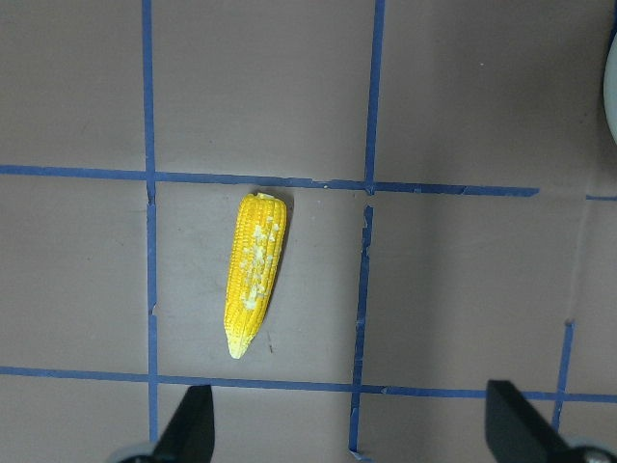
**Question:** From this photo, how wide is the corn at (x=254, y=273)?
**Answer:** 4.9 cm

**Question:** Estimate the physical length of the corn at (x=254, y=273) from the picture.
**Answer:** 18.2 cm

